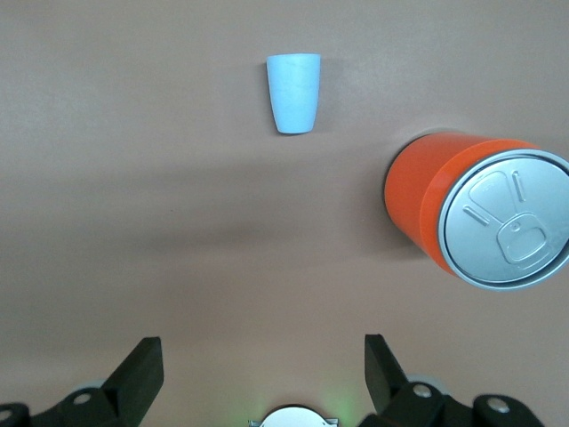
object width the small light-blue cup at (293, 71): 6.8cm
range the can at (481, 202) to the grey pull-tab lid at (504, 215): 3.1cm
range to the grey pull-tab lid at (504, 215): 37.5cm
